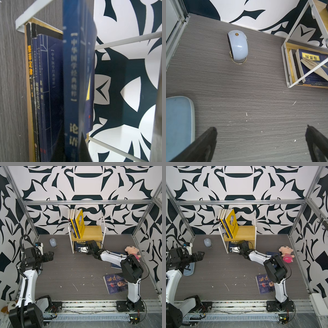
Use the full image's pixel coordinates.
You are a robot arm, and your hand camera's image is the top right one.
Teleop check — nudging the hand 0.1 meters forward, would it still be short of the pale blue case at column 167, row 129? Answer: No
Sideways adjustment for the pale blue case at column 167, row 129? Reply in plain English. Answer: That's 0.195 meters left.
